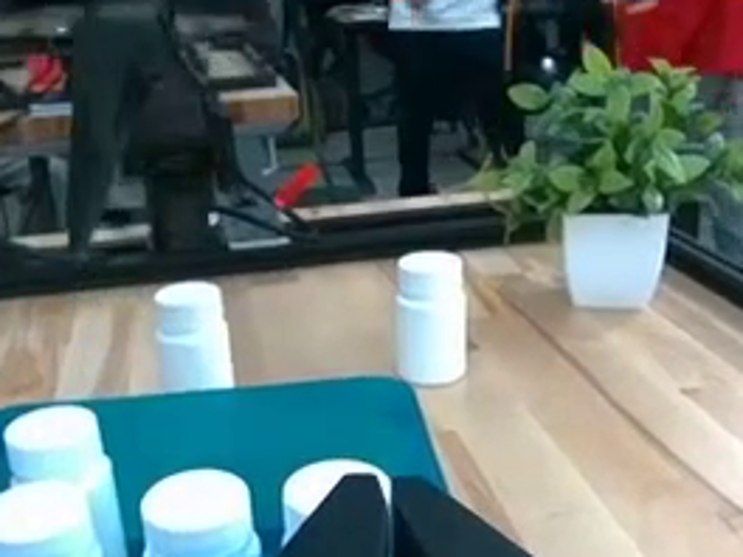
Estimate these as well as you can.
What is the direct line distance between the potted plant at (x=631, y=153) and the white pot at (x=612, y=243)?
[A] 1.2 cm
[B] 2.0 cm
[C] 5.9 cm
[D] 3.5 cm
C
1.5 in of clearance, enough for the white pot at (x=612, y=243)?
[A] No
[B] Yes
A
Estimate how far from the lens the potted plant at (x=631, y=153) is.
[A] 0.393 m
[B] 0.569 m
B
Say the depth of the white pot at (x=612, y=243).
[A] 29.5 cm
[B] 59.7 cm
B
